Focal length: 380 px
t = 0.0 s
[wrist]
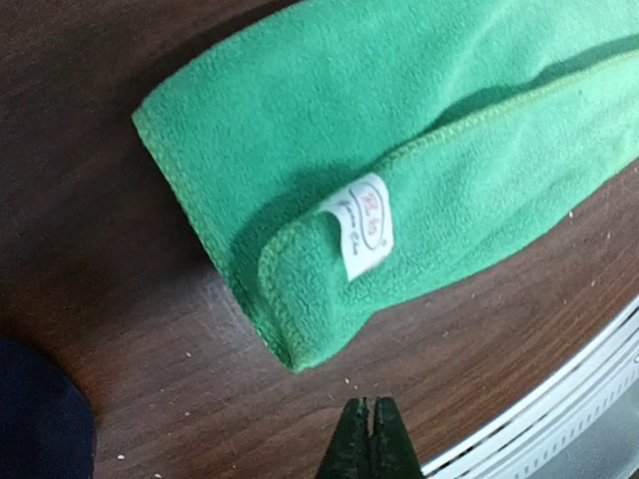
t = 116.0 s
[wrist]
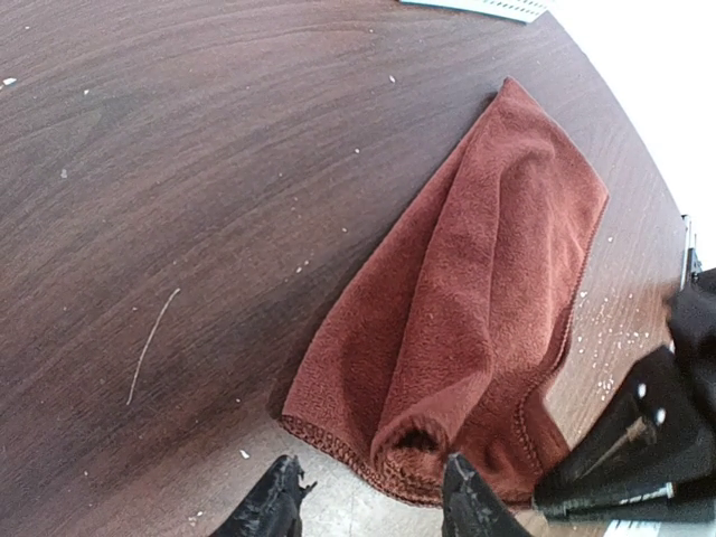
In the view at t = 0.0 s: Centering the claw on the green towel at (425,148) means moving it two centimetres to the right and five centimetres up.
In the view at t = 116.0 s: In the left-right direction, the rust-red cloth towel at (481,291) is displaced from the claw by six centimetres to the right.
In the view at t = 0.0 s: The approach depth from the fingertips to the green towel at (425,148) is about seven centimetres.
